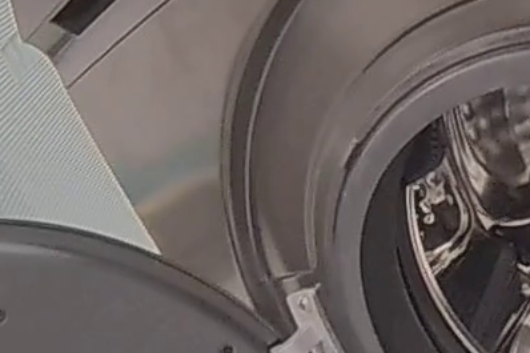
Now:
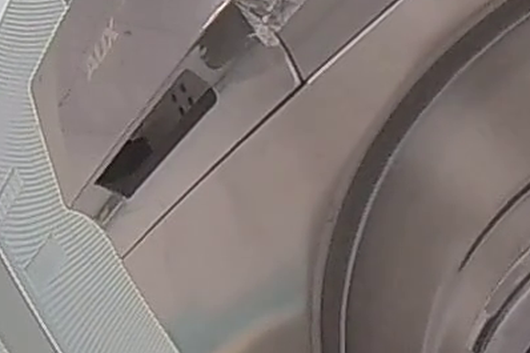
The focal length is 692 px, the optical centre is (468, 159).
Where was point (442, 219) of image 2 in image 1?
[331, 60]
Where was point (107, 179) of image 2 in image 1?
[60, 19]
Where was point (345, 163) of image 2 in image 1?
[257, 14]
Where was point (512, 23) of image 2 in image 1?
out of view
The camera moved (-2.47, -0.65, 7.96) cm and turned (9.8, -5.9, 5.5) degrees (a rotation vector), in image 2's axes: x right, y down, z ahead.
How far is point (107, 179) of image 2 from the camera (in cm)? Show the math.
Same point in image 1: (60, 19)
Lens distortion: too large to triangulate
Depth by eye ≈ 33.6 cm
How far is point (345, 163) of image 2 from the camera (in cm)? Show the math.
Same point in image 1: (257, 14)
Lens distortion: too large to triangulate
Depth by eye ≈ 25.6 cm
